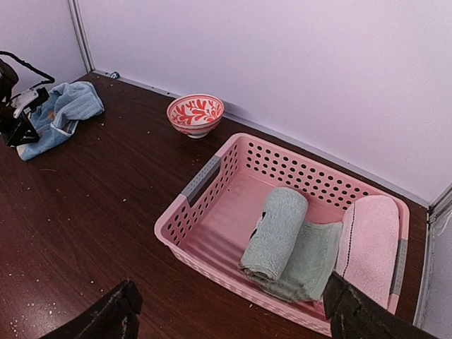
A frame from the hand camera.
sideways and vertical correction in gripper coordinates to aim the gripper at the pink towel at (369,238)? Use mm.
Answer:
170 right and 92 down
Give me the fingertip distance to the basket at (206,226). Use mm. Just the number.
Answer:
266
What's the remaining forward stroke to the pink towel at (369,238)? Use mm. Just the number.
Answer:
133
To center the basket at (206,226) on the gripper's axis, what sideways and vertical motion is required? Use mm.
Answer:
37 left and 135 down
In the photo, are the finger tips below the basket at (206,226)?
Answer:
yes
